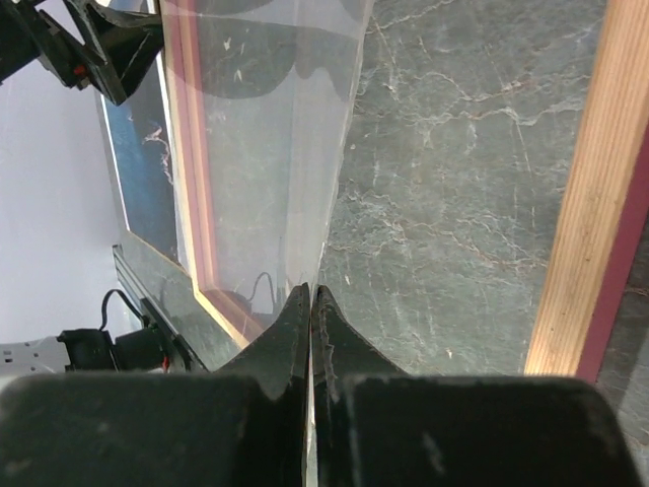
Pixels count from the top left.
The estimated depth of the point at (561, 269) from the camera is 14.5 centimeters.
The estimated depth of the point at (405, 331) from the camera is 22.0 centimeters.
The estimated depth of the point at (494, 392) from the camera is 3.3 centimeters.
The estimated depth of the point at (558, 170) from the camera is 14.4 centimeters.
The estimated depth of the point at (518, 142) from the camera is 15.2 centimeters.
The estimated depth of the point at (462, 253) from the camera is 18.1 centimeters.
